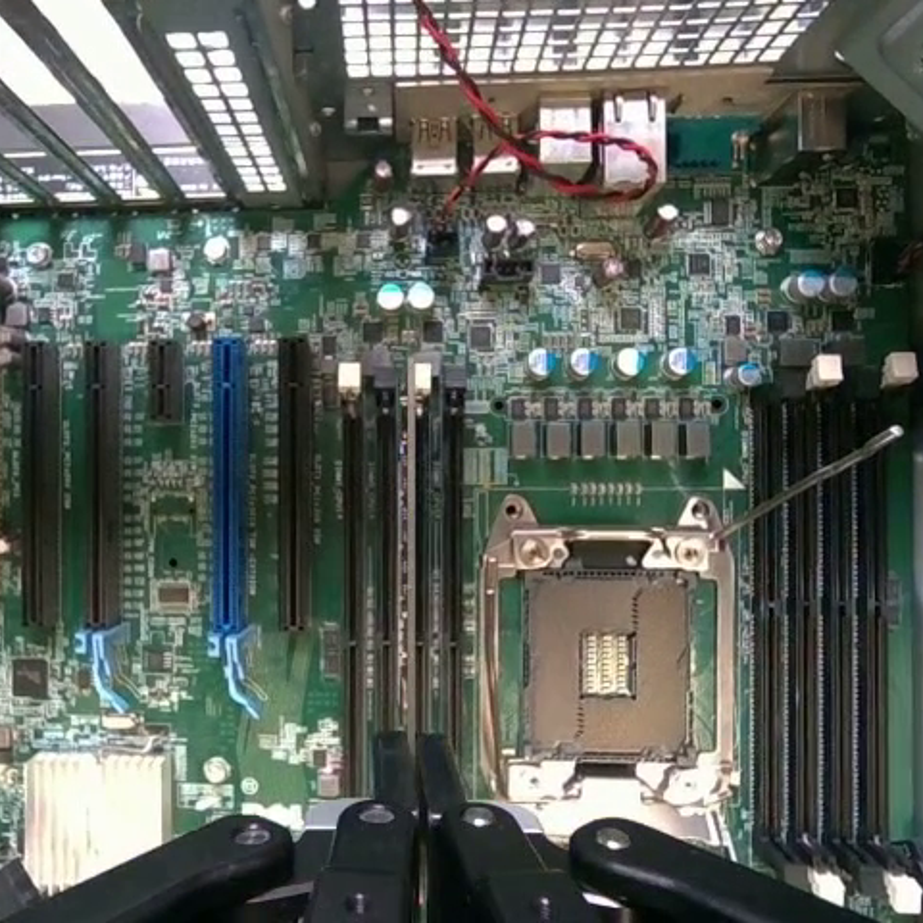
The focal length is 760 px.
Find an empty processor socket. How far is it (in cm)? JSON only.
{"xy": [614, 652], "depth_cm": 23.2}
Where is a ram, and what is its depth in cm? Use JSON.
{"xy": [408, 577], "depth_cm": 23.3}
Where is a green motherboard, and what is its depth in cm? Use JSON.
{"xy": [177, 522], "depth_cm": 24.3}
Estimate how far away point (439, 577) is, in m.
0.235
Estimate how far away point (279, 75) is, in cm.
16.6
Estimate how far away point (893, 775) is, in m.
0.226
